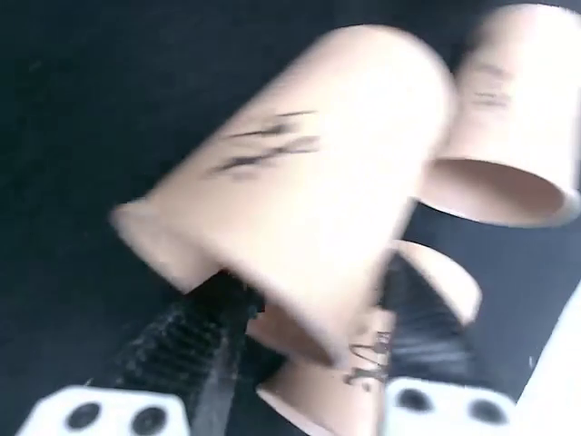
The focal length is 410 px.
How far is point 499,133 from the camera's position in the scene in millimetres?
161

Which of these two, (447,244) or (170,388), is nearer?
(170,388)

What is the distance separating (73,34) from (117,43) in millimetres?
11

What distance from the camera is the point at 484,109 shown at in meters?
0.169

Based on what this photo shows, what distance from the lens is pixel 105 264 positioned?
128 millimetres

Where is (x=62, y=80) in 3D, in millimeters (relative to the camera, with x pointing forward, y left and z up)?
(109, 59, 34)

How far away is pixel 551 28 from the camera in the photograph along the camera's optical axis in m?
0.176

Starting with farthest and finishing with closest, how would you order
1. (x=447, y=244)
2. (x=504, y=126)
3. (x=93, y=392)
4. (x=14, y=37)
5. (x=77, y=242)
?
(x=447, y=244) > (x=504, y=126) > (x=77, y=242) > (x=14, y=37) > (x=93, y=392)

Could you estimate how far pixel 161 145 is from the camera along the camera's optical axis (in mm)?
132

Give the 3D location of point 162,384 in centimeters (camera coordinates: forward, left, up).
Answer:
(8.4, 2.5, -3.5)

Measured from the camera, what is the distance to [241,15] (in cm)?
14.1

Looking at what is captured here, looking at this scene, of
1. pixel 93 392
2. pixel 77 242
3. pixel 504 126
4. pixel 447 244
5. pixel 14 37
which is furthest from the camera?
pixel 447 244

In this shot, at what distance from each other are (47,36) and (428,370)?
4.69 inches

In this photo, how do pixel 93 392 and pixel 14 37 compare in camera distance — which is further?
pixel 14 37

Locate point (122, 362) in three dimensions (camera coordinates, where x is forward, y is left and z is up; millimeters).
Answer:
(87, 34, -32)

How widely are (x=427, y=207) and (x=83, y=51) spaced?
0.636 feet

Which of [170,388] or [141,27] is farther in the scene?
[141,27]

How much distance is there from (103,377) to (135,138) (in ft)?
0.232

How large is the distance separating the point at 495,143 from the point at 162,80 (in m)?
0.123

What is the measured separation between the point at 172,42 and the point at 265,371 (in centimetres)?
13.8

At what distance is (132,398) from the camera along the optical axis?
0.076 meters

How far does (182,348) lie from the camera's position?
9.3 cm

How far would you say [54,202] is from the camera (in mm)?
114
